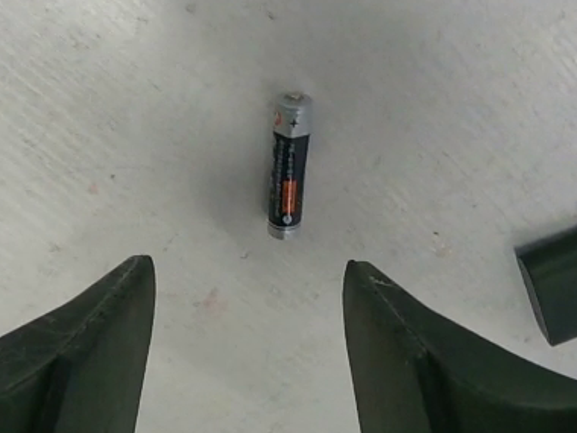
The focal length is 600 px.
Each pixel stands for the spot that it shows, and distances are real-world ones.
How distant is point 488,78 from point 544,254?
0.060 m

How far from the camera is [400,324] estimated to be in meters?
0.099

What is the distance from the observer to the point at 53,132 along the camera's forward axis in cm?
16.5

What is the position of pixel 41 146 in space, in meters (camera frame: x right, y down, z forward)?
(-0.071, -0.020, 0.168)

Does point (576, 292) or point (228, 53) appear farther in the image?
point (576, 292)

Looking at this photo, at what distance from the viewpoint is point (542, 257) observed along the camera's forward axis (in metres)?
0.185

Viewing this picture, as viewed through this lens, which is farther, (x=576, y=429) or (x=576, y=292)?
(x=576, y=292)

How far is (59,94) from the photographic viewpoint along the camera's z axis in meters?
0.159

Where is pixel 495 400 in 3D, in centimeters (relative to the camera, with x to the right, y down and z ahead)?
(2.1, 1.9, 6.2)

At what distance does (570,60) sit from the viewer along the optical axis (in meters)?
0.157

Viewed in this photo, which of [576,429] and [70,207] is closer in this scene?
[576,429]

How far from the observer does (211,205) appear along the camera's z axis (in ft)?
0.589

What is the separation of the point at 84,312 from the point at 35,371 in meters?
0.027

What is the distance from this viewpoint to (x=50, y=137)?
0.166 m

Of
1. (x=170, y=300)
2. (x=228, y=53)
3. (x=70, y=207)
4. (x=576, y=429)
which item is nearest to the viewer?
(x=576, y=429)

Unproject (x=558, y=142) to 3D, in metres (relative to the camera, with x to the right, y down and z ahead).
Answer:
(0.075, -0.021, 0.170)

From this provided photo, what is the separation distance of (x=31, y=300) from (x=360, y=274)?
12.4cm

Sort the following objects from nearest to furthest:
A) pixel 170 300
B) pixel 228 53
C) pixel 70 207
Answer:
pixel 228 53
pixel 70 207
pixel 170 300

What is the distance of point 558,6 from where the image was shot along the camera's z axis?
5.89 inches

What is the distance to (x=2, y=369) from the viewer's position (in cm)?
7.6

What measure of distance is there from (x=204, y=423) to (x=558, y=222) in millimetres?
147

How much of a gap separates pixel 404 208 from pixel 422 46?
50mm
